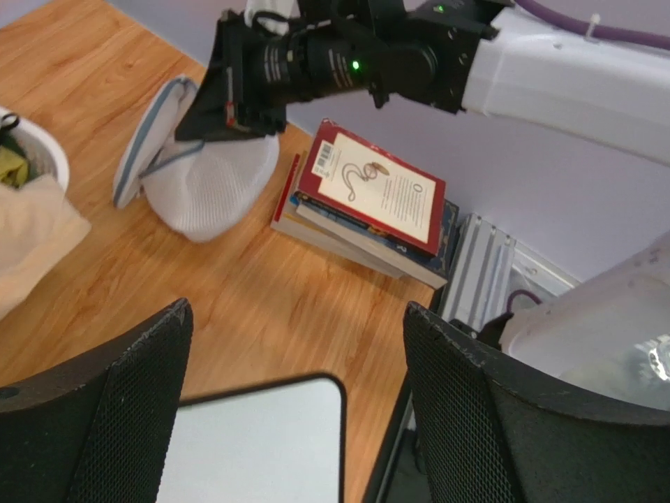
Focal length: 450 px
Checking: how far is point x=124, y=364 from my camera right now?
90mm
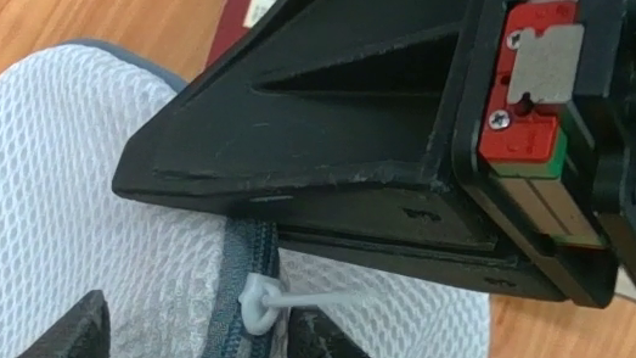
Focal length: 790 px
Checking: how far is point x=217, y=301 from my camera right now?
136mm
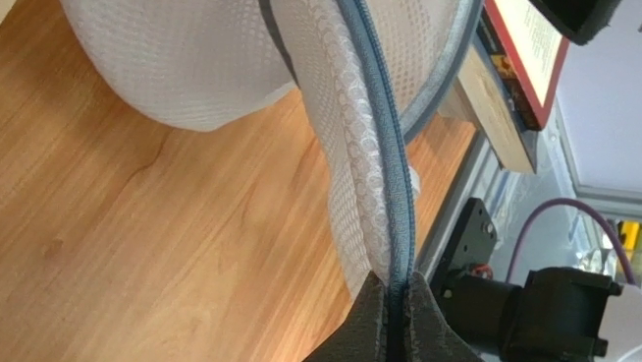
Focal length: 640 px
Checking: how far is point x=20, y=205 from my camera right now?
266mm
